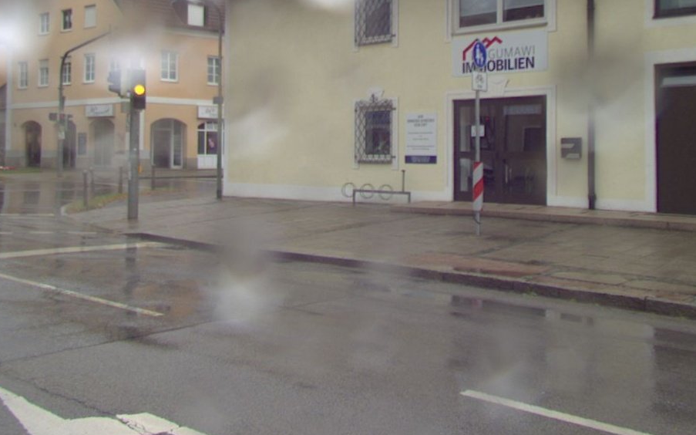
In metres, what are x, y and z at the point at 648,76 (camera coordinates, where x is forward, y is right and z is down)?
(13.77, 5.35, -2.45)

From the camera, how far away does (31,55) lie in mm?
45823

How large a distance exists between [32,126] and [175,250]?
4111cm

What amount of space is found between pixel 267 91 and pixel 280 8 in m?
2.13

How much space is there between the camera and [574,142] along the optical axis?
1461cm

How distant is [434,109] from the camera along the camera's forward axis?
54.8 ft

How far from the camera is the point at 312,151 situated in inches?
751

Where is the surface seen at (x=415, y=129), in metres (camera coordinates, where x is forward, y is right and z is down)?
(17.03, 1.50, -1.91)

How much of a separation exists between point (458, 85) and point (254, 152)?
256 inches

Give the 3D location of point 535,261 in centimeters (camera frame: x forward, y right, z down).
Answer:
(1018, 241, 52)

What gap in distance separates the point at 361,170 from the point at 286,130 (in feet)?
8.83

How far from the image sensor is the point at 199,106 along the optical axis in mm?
43320

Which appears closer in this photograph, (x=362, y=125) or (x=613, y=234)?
(x=613, y=234)

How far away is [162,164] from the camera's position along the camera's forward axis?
156 feet

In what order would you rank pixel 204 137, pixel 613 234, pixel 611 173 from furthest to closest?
1. pixel 204 137
2. pixel 611 173
3. pixel 613 234

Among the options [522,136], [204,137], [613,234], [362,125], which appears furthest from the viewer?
[204,137]

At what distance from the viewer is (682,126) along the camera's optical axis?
13528mm

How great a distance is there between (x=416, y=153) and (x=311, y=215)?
2.72 m

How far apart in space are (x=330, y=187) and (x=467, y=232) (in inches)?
277

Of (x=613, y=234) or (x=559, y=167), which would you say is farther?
(x=559, y=167)

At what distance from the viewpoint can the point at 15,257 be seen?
1046cm

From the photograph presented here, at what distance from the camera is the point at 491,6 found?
15845mm

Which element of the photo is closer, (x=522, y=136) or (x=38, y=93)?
(x=522, y=136)
